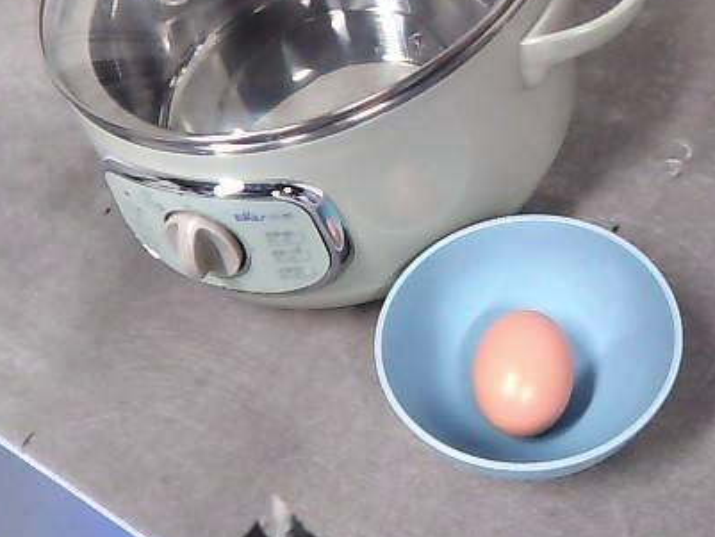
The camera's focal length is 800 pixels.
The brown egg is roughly 4.1 centimeters across.
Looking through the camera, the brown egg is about 34.0 centimeters away.
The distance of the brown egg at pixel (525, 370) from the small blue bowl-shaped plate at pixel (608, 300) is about 5.3 centimeters.
